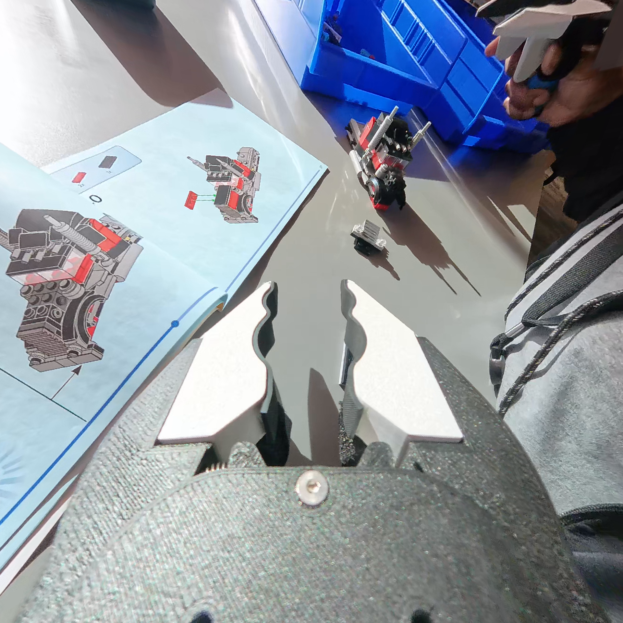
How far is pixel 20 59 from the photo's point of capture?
0.175 meters

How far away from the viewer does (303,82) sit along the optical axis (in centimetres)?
30.5

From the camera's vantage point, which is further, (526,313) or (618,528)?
(526,313)

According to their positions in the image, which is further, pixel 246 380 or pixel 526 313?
pixel 526 313

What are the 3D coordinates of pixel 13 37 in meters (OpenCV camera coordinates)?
(-0.206, -0.189, 0.181)

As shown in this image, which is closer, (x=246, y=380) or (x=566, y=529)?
(x=246, y=380)

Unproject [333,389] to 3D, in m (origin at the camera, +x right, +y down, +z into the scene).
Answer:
(0.014, 0.050, 0.168)

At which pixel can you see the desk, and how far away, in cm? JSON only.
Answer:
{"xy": [320, 256], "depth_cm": 21.3}

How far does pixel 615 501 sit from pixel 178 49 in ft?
1.535

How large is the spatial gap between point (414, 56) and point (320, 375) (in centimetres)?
48.3

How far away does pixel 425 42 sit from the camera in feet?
1.194

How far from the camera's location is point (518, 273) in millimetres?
344

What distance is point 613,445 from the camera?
0.490 ft

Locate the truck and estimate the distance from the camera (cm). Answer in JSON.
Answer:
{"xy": [381, 162], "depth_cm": 25.0}

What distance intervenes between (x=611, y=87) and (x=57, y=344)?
0.538 m

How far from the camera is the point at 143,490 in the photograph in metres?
0.053

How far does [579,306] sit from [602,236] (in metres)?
0.084

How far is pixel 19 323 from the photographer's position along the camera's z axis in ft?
0.336

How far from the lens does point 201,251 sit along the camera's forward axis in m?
0.169
